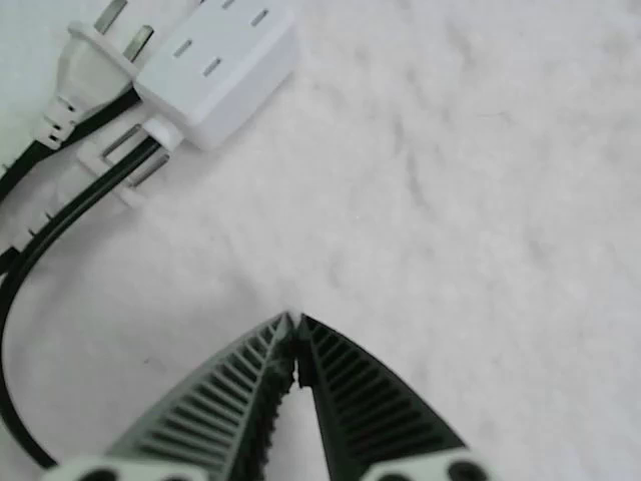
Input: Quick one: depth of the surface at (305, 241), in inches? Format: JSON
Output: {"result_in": 6.0}
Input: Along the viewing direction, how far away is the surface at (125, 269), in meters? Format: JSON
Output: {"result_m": 0.154}
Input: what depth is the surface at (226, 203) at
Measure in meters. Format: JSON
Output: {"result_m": 0.154}
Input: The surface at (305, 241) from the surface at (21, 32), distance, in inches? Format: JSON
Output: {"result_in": 5.0}
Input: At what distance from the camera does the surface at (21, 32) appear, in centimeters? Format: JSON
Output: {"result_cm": 16.2}
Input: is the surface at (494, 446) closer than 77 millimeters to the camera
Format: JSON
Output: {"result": false}
